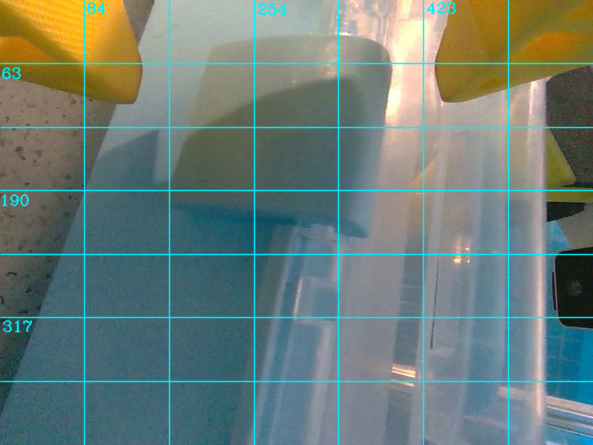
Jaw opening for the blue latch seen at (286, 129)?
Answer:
48 millimetres.
